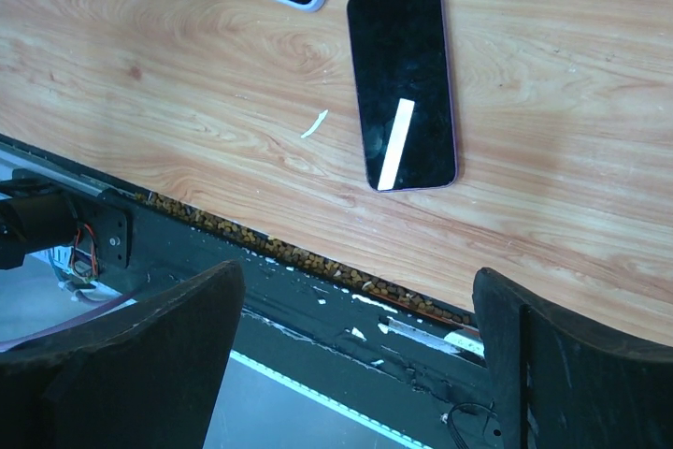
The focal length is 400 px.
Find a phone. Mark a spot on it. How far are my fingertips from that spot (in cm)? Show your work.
Where the fingertips would meet: at (356, 270), depth: about 14.9 cm
Phone: at (397, 27), depth: about 28.2 cm
Ahead = object depth - fingertip depth = 28.2 - 14.9 = 13.3 cm
Right of the fingertips: about 2.4 cm
Down from the fingertips: about -15.5 cm
Distance = sqrt(ahead^2 + right^2 + down^2) = sqrt(13.3^2 + 2.4^2 + (-15.5)^2) = 20.6 cm
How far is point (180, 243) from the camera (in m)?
0.423
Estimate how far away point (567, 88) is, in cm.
25.8
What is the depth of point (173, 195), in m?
0.412
